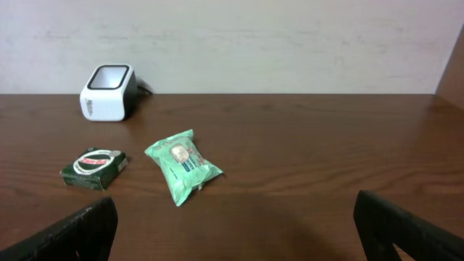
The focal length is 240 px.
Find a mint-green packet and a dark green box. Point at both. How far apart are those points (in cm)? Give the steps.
Mint-green packet: pixel (183, 172), depth ~ 31.1 cm
Dark green box: pixel (92, 168), depth ~ 32.4 cm
Difference in the image plane ~ 13.0 cm
Depth difference = 32.4 - 31.1 = 1.3 cm
Straight-line distance = sqrt(difference in the image plane**2 + depth difference**2) = sqrt(13.0**2 + 1.3**2) = 13.1 cm
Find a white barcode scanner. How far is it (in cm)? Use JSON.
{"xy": [109, 92], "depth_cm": 46.3}
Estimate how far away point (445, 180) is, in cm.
34.2
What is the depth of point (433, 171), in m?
0.359
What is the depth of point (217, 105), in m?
0.552
